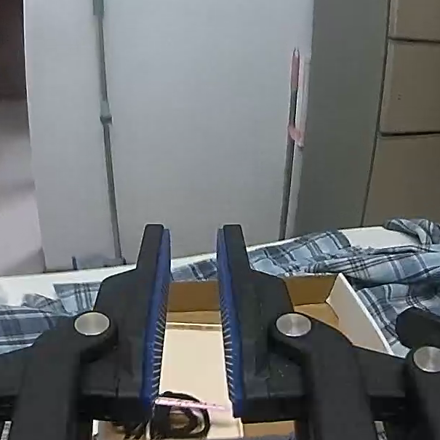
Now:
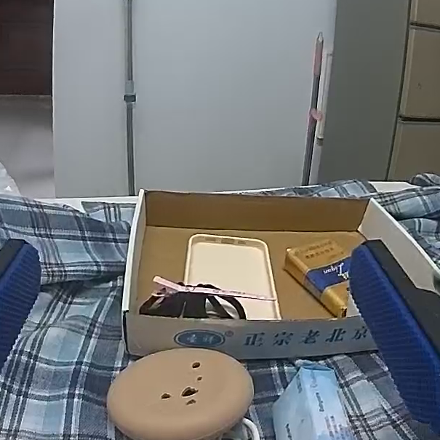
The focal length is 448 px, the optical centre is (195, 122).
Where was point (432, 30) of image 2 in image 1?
[412, 43]
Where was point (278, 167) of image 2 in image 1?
[260, 178]
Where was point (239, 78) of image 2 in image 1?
[216, 91]
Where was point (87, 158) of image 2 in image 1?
[67, 179]
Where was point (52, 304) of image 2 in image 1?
hidden
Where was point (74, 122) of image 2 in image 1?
[52, 144]
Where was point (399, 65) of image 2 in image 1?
[378, 79]
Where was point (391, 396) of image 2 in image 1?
out of view
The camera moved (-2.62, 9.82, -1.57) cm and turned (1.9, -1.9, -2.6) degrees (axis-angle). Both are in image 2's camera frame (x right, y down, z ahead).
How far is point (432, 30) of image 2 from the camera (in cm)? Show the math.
In image 1: (412, 43)
Lens distortion: too large to triangulate
Depth by eye ≈ 102.4 cm
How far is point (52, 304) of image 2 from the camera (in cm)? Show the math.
In image 1: hidden, so can't triangulate
Depth by eye ≈ 30.0 cm
